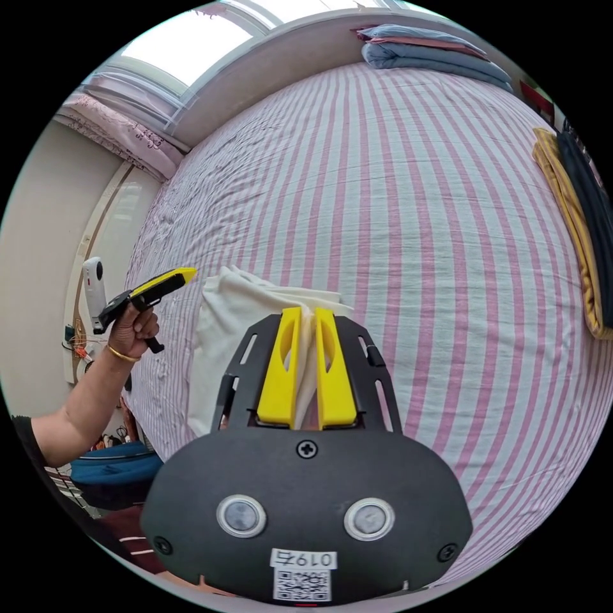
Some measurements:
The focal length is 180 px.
greater camera distance (pixel (329,179), pixel (456,211))	pixel (329,179)
more distant: pixel (398,278) or pixel (265,211)	pixel (265,211)
3D distance between pixel (265,211) and pixel (425,196)	252 mm
camera depth of pixel (425,196)	164 mm
pixel (191,336) depth value	350 mm
